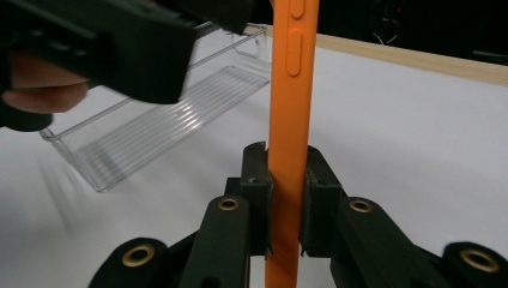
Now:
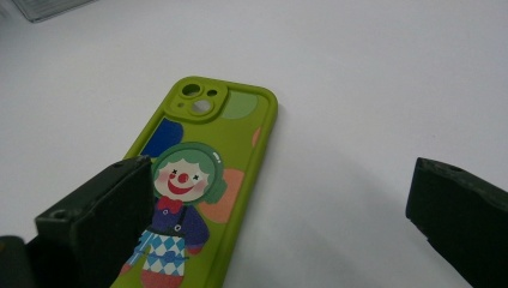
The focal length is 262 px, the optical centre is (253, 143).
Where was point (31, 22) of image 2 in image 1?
[99, 192]
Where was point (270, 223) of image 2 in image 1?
out of view
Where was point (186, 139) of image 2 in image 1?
out of view
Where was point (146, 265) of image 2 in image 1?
out of view
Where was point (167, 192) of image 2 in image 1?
out of view
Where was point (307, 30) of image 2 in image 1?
[410, 194]
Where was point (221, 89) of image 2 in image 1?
out of view
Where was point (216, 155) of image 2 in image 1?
out of view
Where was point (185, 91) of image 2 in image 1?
out of view
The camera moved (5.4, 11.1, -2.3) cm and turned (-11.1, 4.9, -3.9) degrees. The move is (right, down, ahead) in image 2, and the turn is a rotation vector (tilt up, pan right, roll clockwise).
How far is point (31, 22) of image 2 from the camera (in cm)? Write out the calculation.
In image 1: (99, 192)
Lens distortion: small
Corrected for the turn = (99, 192) rotated by (11.1, -4.9, 3.9) degrees = (68, 130)
Disparity in y = 130 - 22 = 108 px
Pixels from centre = 130 - 143 = -13 px
Depth = (focal length × move down - pixels from centre × move ahead) / disparity = (262 × 11.1 - (-13) × (-2.3)) / 108 = (2908.2 - 29.9) / 108 = 2878.3 / 108 = 26.7 cm
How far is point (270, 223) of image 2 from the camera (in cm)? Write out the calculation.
In image 1: out of view, so can't triangulate
Depth ≈ 13.5 cm
